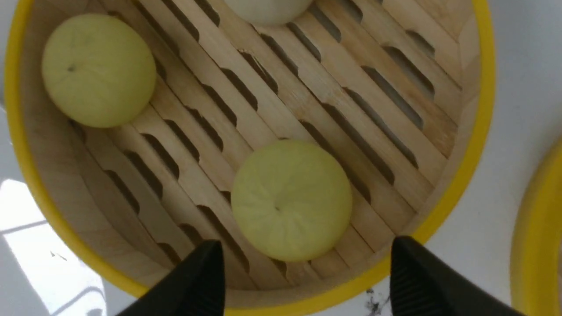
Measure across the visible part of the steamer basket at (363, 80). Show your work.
Real size ≈ 21.3 cm
Opposite edges: (18, 158), (478, 158)
Size in pixels = 478 − 18 = 460 px
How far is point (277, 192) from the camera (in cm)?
17.4
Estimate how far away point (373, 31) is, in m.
0.215
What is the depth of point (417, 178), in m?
0.201
